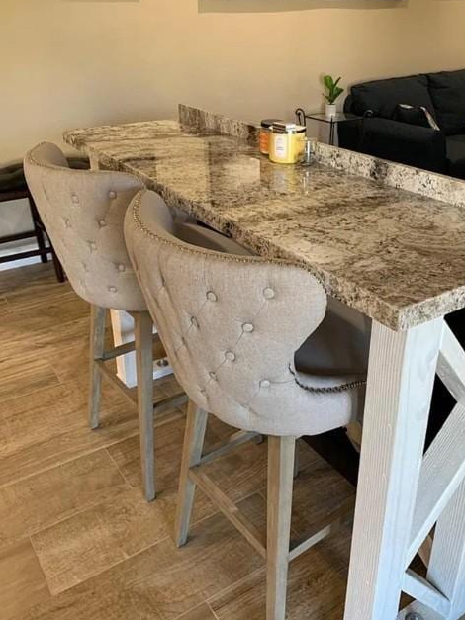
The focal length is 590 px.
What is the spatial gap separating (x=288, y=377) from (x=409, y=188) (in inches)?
26.0

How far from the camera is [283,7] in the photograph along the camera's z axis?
3848mm

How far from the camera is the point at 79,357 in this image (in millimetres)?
2625

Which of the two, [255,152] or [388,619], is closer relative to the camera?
[388,619]

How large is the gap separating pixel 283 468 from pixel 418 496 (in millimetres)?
284

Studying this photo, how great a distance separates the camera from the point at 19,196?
120 inches

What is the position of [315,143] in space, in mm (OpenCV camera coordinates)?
(248, -498, 1728)

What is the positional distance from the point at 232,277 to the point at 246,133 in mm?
1241

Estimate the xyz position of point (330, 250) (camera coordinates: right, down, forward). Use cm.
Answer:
(18, -11, 108)

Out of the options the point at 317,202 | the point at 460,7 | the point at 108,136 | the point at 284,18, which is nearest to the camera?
the point at 317,202

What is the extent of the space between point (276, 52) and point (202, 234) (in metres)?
2.91

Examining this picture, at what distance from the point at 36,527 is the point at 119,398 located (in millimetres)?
642

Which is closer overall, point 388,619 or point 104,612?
point 388,619

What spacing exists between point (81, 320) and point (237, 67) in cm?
204

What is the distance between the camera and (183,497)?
5.35 ft

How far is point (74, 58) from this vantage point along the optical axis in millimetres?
3276

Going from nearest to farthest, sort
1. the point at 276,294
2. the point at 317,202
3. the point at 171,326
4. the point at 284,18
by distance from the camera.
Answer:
1. the point at 276,294
2. the point at 171,326
3. the point at 317,202
4. the point at 284,18

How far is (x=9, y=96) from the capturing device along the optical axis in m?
3.19

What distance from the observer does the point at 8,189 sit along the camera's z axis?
305 cm

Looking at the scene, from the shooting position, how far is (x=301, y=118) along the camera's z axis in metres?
4.25

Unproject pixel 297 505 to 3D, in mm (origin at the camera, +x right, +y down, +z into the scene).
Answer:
(202, 608, 1842)

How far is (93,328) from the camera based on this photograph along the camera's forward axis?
2.03 m

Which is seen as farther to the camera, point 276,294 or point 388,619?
point 388,619
